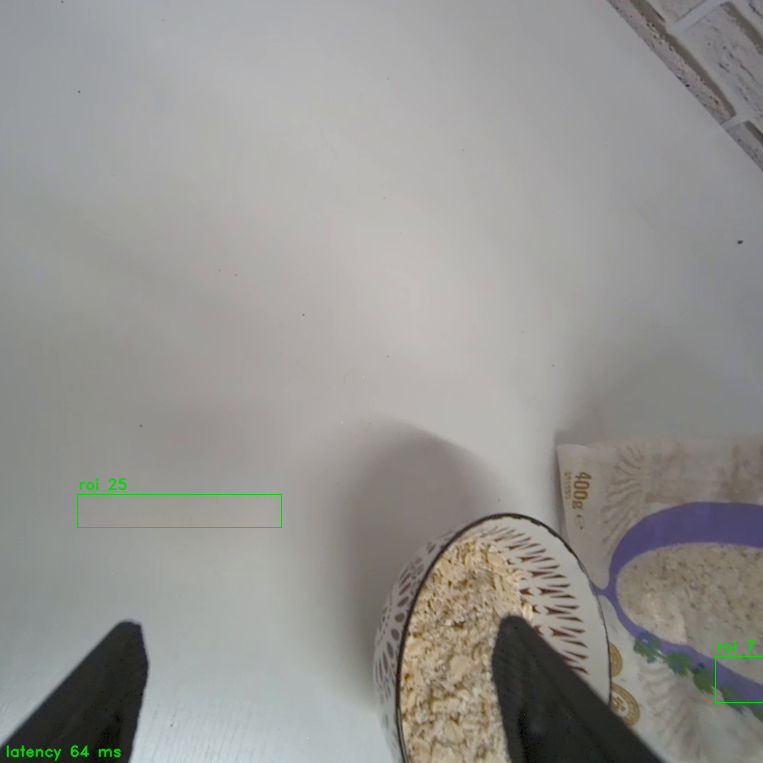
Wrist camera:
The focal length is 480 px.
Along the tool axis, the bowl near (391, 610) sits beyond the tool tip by 59 mm.
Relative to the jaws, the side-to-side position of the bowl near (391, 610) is 24 mm to the right.
